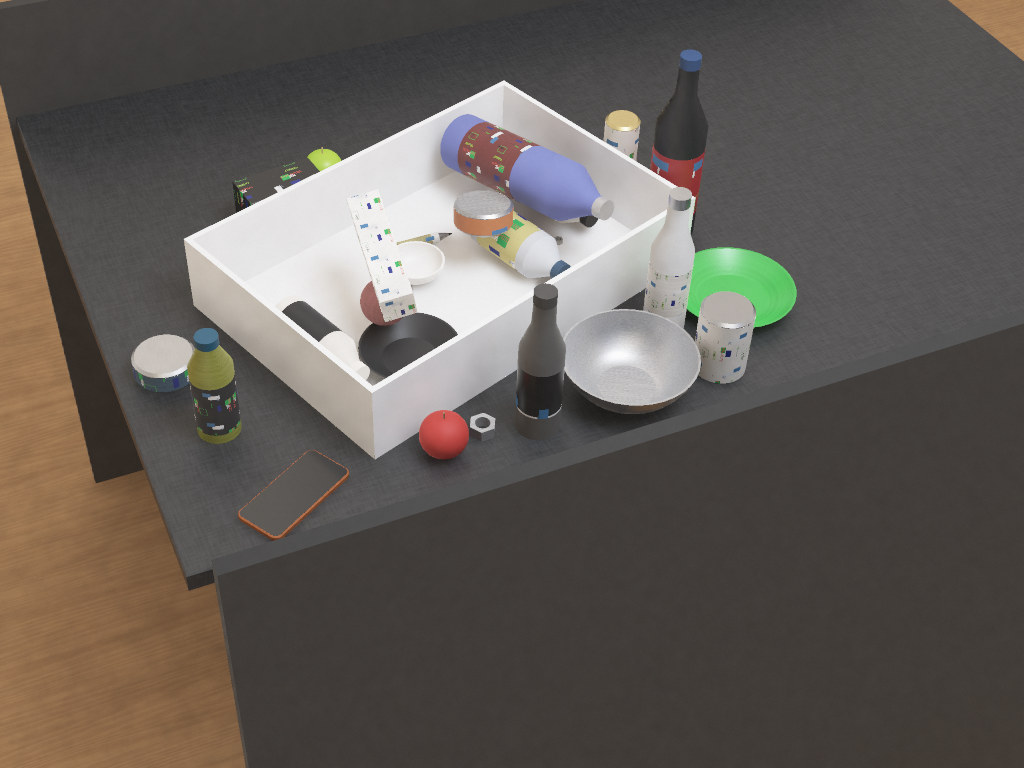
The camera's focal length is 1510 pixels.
Prompt: Distance of the bottle at (682, 131) relative to the spot at (598, 118)? Reply in plain English.
Response: Measured in 3D, the distance from the spot at (598, 118) to the bottle at (682, 131) is 0.38 meters.

Prompt: Please give distance of the spot at (399, 265) from the spot at (771, 121). Reply in plain English.
Response: The spot at (399, 265) and the spot at (771, 121) are 0.83 meters apart.

Prompt: Which is closer to where the photo was taken from, the bottle at (682, 131) or the spot at (91, 364)? Reply in plain English.
Response: Between the bottle at (682, 131) and the spot at (91, 364), the one closer to the camera is the bottle at (682, 131).

Prompt: Compute the depth of the spot at (435, 277) in camera coordinates. Reply in plain English.
Response: Along the camera's viewing axis, the spot at (435, 277) is 2.17 meters out.

Prompt: The spot at (538, 374) and the spot at (771, 121): which is further from the camera? Reply in plain English.
Response: Comparing the spot at (538, 374) with the spot at (771, 121), the object at greater depth is the spot at (771, 121).

Prompt: In this picture, how far from the camera is the spot at (399, 265)? Reply in plain English.
Response: From where the picture was taken, the spot at (399, 265) is about 2.00 meters away.

Prompt: How far do you reckon the spot at (435, 277) is from the spot at (378, 9)? Reply in plain English.
Response: The real-world distance between the spot at (435, 277) and the spot at (378, 9) is approximately 0.67 meters.

Prompt: Let me know the depth of the spot at (598, 118). Reply in plain English.
Response: The camera depth at the spot at (598, 118) is 2.51 meters.

